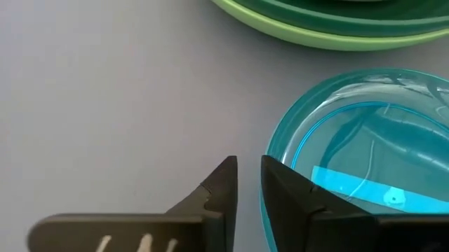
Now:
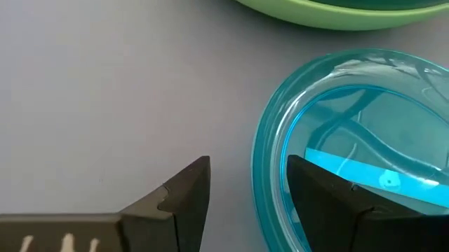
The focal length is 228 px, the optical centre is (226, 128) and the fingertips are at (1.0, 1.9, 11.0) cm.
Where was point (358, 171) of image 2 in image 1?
[363, 189]
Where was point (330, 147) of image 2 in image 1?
[338, 165]
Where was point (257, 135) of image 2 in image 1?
[268, 149]
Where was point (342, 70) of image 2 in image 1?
[352, 90]
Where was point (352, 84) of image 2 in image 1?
[363, 102]
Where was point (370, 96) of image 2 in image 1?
[382, 114]
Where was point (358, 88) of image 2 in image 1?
[369, 106]
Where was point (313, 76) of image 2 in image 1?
[325, 95]
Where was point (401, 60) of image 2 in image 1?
[410, 79]
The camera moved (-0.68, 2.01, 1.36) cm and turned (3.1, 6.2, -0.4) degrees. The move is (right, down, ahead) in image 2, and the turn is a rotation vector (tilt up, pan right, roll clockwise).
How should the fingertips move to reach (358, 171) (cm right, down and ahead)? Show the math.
In image 1: (363, 189)
Lens distortion: small
With the camera's turn undone = (363, 189) rotated by (-3.1, -6.2, 0.4) degrees = (333, 199)
Disparity in y = 199 - 171 = 28 px
Pixels from centre = 199 - 128 = 71 px
Depth = (focal length * move down - pixels from centre * move ahead) / disparity = (228 * 2.01 - 71 * 1.36) / 28 = (458.28 - 96.56) / 28 = 361.72 / 28 = 12.9 cm
Right of the camera = (x - centre x) * depth / focal length = (358 - 226) * 12.9 / 228 = 7.5 cm
Down from the camera = (y - centre y) * depth / focal length = (171 - 128) * 12.9 / 228 = 2.4 cm
Offset = (right, down, depth) - fingertips = (7.5, 2.4, 12.9) - (1.0, 1.9, 11.0) = (6.5, 0.5, 1.9) cm
Between the fingers? no
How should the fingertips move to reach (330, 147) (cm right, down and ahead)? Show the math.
In image 1: (338, 165)
Lens distortion: small
With the camera's turn undone = (338, 165) rotated by (-3.1, -6.2, 0.4) degrees = (309, 176)
Disparity in y = 176 - 147 = 29 px
Pixels from centre = 176 - 128 = 48 px
Depth = (focal length * move down - pixels from centre * move ahead) / disparity = (228 * 2.01 - 48 * 1.36) / 29 = (458.28 - 65.28) / 29 = 393 / 29 = 13.6 cm
Right of the camera = (x - centre x) * depth / focal length = (330 - 226) * 13.6 / 228 = 6.2 cm
Down from the camera = (y - centre y) * depth / focal length = (147 - 128) * 13.6 / 228 = 1.1 cm
Offset = (right, down, depth) - fingertips = (6.2, 1.1, 13.6) - (1.0, 1.9, 11.0) = (5.2, -0.8, 2.6) cm
Between the fingers? no
